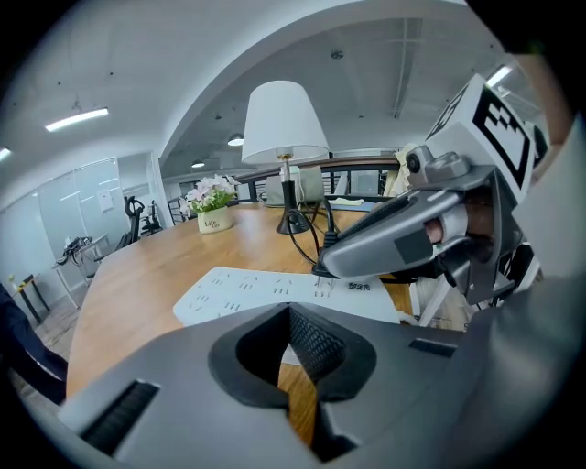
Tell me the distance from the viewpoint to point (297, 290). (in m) 0.135 m.
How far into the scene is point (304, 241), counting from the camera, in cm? 31.2 cm.
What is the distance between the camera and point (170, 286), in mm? 194 mm.
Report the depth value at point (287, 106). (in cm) 21.6 cm.
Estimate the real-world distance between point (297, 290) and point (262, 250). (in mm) 172 mm.
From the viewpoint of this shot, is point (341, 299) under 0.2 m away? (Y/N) Y.
